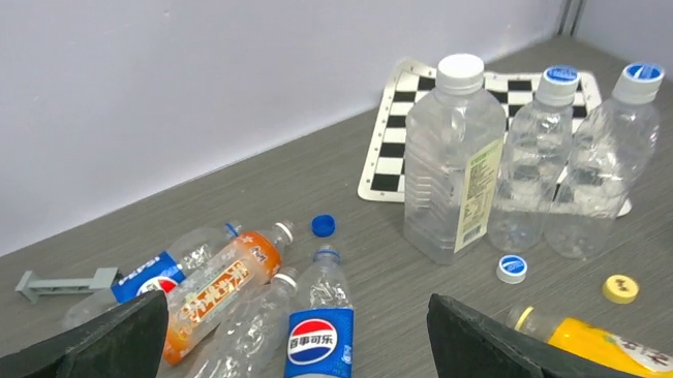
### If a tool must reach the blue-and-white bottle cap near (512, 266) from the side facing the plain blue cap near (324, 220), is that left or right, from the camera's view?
Left.

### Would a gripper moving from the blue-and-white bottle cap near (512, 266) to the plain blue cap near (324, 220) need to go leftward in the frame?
Yes.

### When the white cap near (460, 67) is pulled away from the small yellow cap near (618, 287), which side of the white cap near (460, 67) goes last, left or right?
Right.

